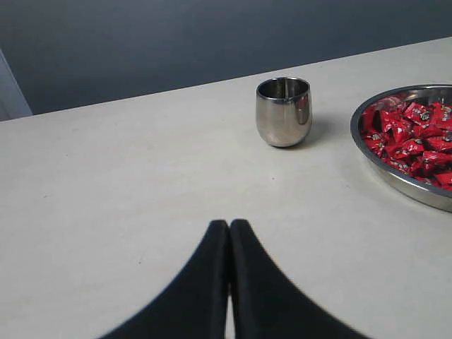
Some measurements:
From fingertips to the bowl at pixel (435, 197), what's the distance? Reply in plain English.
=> The gap is 304 mm.
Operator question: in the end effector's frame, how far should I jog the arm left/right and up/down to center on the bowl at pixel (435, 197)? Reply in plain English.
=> You'd move 204 mm to the right and 89 mm down.
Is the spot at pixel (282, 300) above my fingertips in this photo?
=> No.
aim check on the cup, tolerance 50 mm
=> No.
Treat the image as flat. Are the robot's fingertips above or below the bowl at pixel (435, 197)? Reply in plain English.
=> In the image, the robot's fingertips are below the bowl at pixel (435, 197).
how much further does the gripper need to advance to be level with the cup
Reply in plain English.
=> 380 mm along the approach axis.
